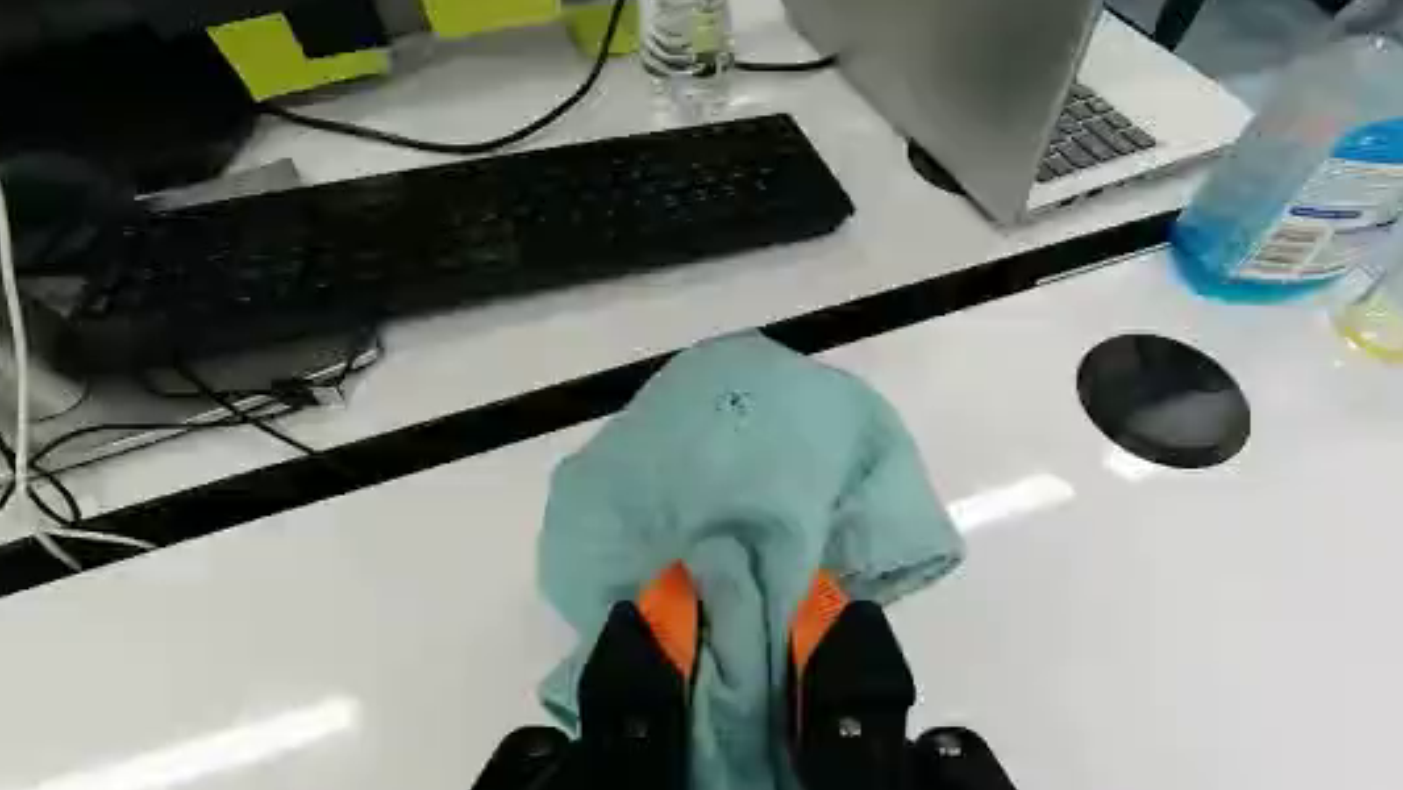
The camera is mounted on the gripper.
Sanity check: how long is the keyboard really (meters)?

0.434 meters

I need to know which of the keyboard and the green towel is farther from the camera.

The keyboard

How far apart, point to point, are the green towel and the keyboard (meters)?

0.295 meters

